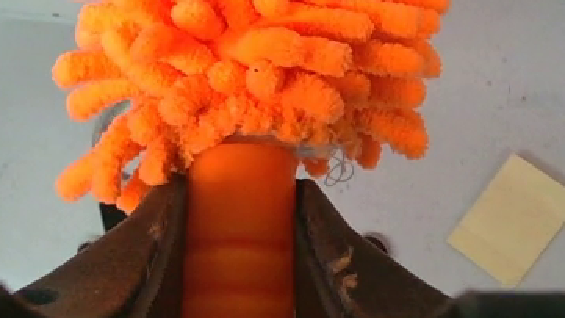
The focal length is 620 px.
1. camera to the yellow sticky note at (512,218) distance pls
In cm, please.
40.9 cm
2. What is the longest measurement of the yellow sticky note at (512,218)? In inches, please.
3.1 in
